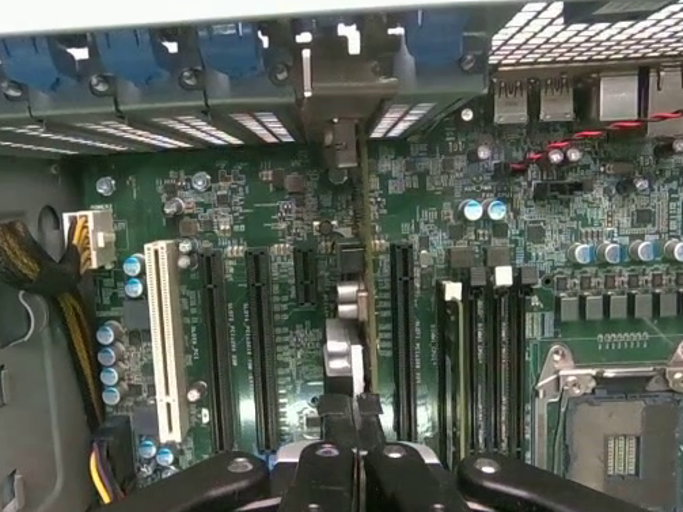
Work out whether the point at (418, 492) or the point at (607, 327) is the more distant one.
point at (607, 327)

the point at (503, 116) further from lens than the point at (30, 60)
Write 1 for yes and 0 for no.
1

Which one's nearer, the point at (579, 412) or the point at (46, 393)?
point at (46, 393)

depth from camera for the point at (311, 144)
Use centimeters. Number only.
22.7

